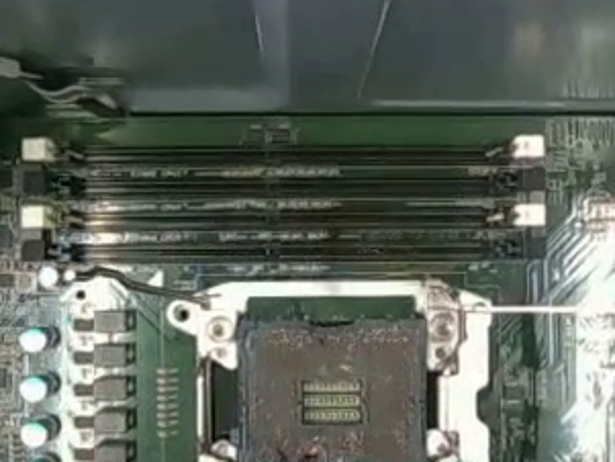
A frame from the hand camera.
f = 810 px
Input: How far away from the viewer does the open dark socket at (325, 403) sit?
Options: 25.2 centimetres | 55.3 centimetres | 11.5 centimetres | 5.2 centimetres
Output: 25.2 centimetres
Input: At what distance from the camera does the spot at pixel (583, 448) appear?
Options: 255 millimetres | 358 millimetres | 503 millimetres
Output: 255 millimetres
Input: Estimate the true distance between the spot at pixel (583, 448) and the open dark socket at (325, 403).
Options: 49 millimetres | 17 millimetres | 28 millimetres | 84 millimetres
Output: 84 millimetres
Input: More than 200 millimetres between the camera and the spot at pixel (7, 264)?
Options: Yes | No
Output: Yes
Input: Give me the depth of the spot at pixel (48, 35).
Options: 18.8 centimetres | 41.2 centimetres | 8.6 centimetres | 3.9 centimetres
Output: 18.8 centimetres
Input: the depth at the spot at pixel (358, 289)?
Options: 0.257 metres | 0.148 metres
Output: 0.257 metres
